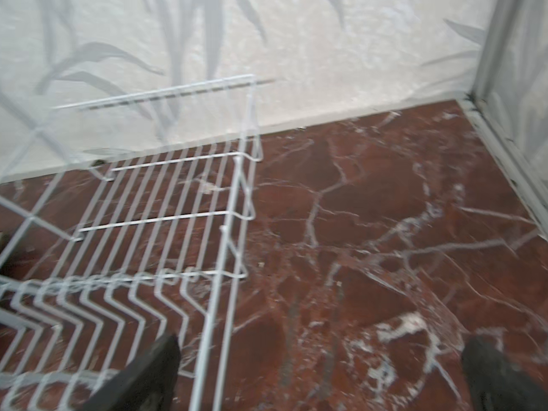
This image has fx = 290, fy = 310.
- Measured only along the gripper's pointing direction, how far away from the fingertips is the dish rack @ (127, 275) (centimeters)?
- 23.3 centimeters
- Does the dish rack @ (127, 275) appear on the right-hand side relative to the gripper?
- Nope
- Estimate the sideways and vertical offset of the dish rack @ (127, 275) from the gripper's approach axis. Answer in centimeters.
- Left: 25.0 centimeters, down: 18.7 centimeters
